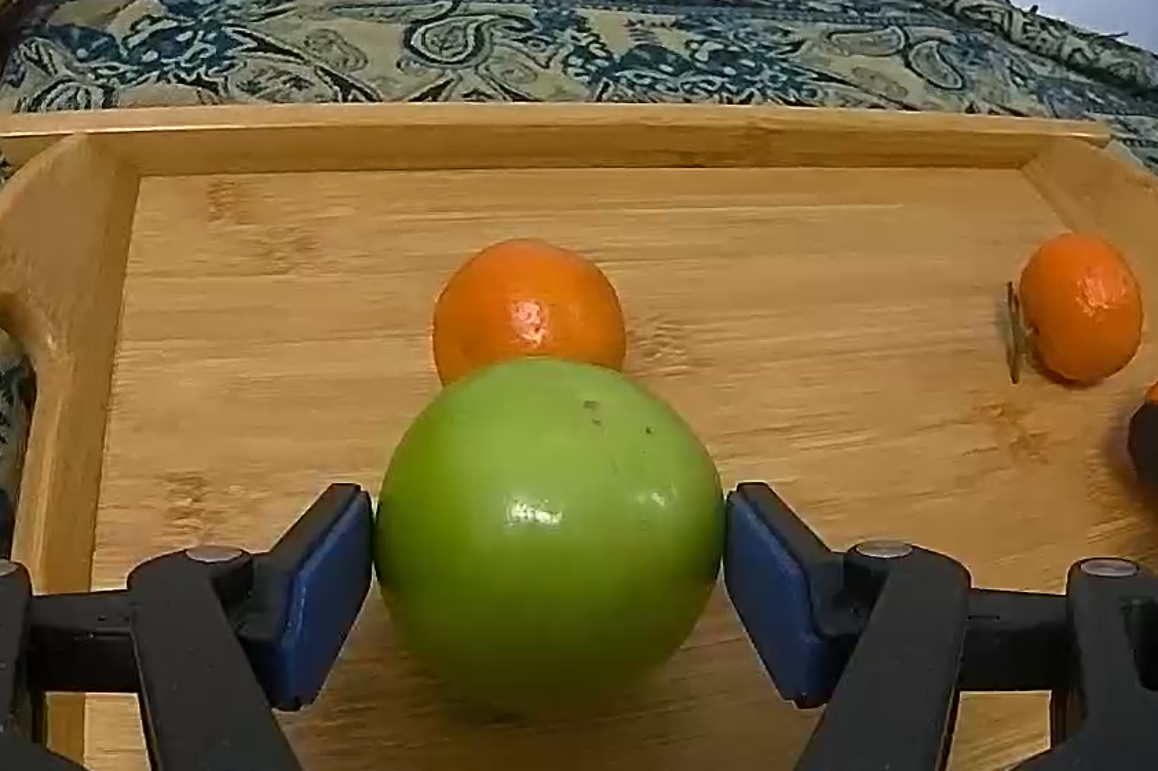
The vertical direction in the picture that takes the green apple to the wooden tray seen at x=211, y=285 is up.
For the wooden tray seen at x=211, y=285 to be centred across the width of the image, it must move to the right.
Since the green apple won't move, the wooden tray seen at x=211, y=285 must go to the right in the image to meet it.
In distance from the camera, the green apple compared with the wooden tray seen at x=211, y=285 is closer.
